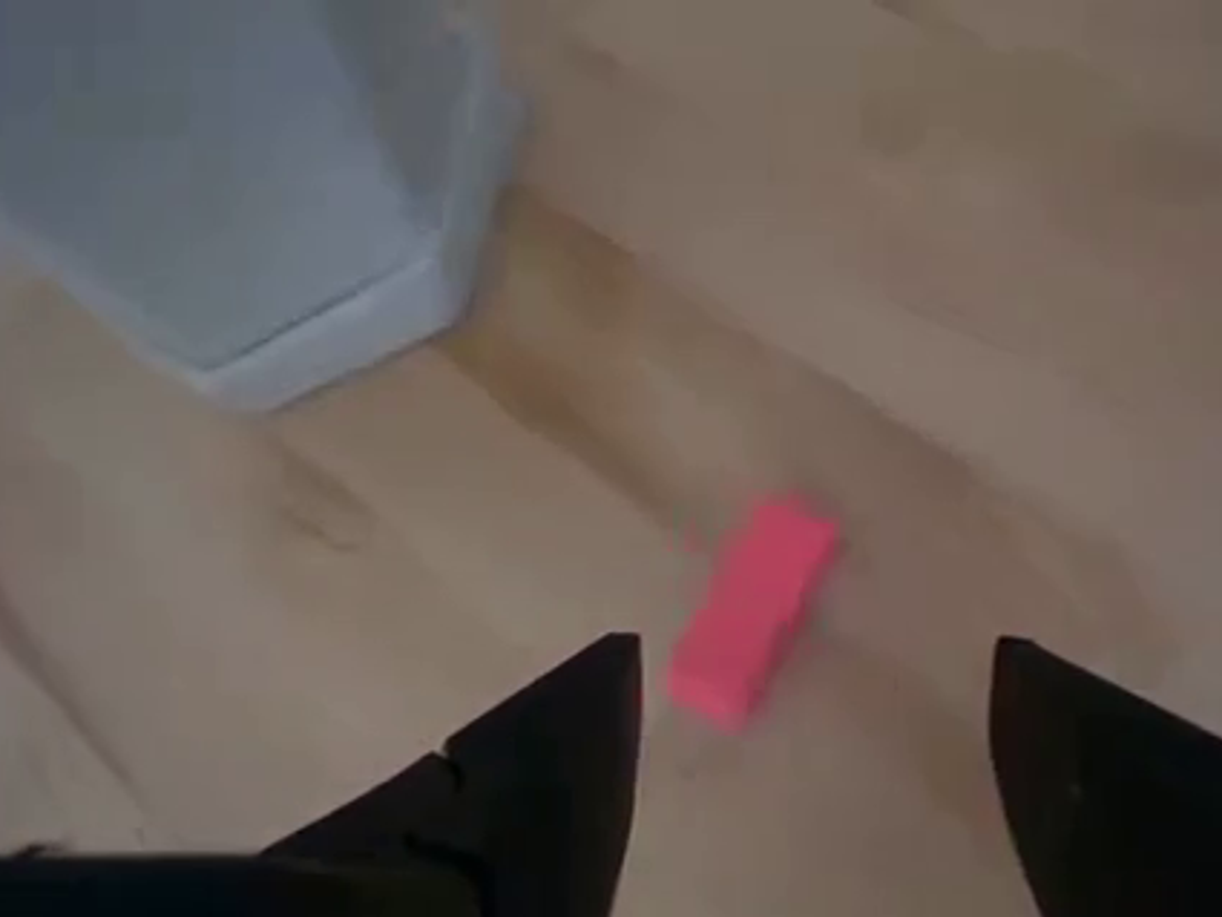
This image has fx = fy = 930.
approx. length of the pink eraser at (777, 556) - 2.0 in
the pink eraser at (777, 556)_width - 0.8 in
